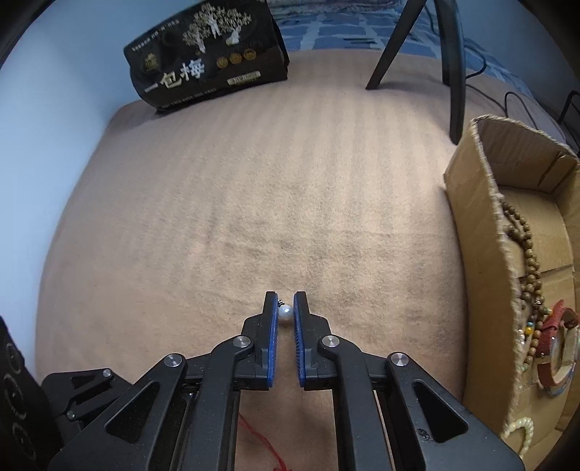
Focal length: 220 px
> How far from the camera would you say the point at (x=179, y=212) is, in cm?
Somewhere near 18.6 centimeters.
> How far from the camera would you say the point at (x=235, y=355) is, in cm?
Somewhere near 7.2 centimeters.
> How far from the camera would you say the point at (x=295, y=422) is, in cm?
Somewhere near 10.0 centimeters.
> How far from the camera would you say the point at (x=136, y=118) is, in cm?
Somewhere near 33.7 centimeters.
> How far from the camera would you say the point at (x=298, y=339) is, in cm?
Somewhere near 8.4 centimeters.
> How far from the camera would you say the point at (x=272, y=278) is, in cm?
Somewhere near 14.1 centimeters.
